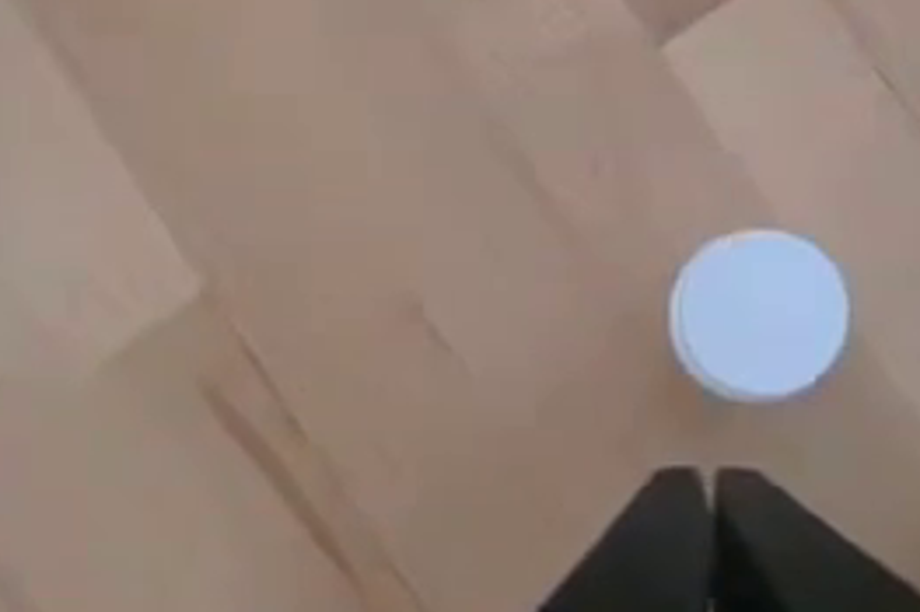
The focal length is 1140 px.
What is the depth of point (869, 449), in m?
0.31
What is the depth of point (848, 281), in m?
0.31
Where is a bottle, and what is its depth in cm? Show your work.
Pixel: (764, 312)
Edge pixels: (760, 229), (760, 400)
Apparent size = 400 - 229 = 171 px
Physical size ~ 3.6 cm
Depth = focal length * physical size / apparent size = 1140 * 3.6 / 171 = 24.0 cm
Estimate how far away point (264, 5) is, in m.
0.30
